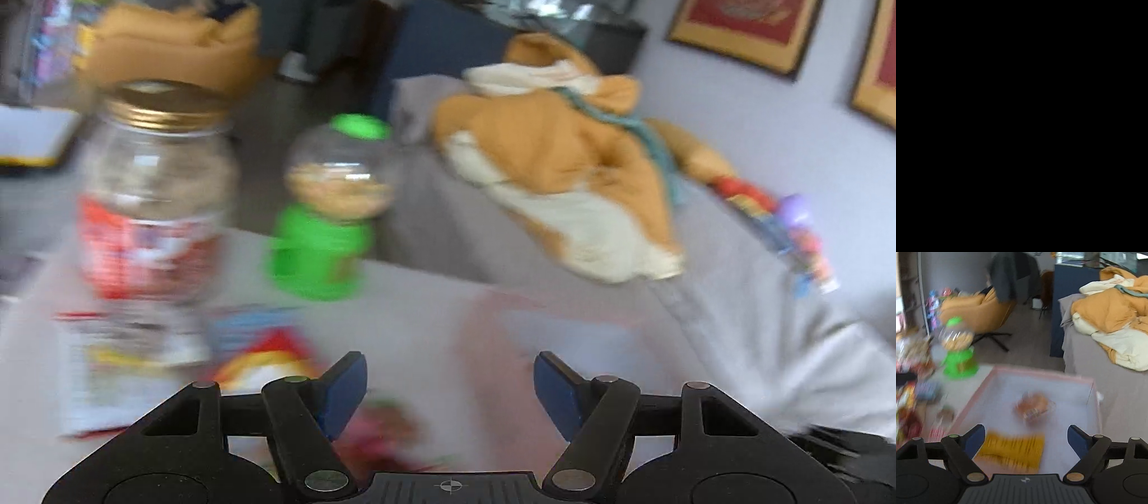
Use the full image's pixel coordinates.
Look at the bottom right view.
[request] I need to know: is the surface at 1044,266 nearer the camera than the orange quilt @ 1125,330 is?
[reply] no
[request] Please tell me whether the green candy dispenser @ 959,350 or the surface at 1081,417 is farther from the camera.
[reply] green candy dispenser @ 959,350
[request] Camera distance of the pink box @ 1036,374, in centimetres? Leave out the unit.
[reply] 31.2
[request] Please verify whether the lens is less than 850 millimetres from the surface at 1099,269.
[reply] no
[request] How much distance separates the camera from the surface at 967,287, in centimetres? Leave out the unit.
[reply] 336.2
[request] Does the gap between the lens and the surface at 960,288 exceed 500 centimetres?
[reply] no
